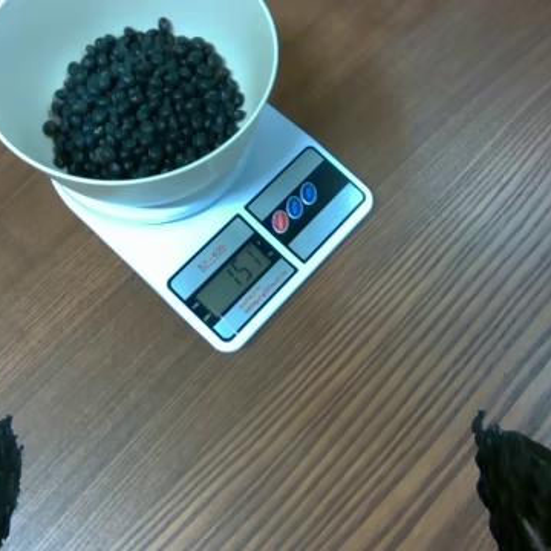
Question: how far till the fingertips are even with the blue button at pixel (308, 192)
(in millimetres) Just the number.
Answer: 260

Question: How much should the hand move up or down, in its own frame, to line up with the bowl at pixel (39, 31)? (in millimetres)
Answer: 74 up

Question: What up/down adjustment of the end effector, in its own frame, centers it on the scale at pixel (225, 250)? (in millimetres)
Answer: 55 down

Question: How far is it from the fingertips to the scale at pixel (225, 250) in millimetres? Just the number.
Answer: 236

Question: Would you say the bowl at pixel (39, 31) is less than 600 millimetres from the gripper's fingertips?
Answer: Yes

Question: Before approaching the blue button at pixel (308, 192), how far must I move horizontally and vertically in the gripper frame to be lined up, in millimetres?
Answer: 33 to the right and 26 down

